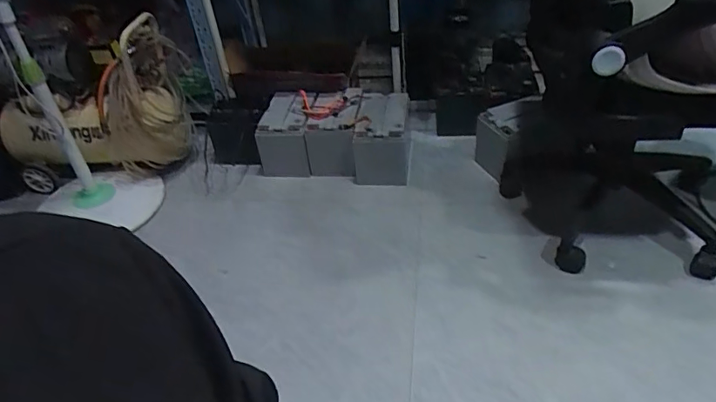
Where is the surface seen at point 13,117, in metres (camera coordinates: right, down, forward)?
(-1.059, -0.256, 1.547)

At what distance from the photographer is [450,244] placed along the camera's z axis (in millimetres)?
1228

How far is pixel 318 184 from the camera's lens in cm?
149.4

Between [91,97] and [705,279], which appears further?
[91,97]

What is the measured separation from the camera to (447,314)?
43.54 inches

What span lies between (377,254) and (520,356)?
0.408 m

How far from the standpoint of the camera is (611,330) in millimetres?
1041

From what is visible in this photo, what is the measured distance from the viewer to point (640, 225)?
1.224 meters

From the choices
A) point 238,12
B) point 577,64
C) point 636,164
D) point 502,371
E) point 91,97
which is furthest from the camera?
point 238,12

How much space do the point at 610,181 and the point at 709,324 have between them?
0.365 m

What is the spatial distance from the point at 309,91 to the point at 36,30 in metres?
0.790

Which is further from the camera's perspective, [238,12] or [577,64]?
[238,12]

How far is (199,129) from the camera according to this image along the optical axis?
5.605 ft

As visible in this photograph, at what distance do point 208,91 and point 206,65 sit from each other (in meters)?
0.102

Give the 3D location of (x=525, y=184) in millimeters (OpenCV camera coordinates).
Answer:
(436, -42, 1309)

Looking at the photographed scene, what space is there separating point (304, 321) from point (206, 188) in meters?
0.618

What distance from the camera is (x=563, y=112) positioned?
0.994 metres

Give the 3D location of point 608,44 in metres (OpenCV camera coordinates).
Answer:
(0.408, -0.255, 0.821)

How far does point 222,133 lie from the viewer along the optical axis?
166.1 centimetres

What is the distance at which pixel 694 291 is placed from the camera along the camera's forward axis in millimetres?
1099

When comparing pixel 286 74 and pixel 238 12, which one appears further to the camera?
pixel 238 12

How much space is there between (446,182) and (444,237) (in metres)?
0.273

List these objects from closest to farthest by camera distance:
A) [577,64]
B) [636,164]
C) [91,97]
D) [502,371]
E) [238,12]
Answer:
[577,64], [502,371], [636,164], [91,97], [238,12]
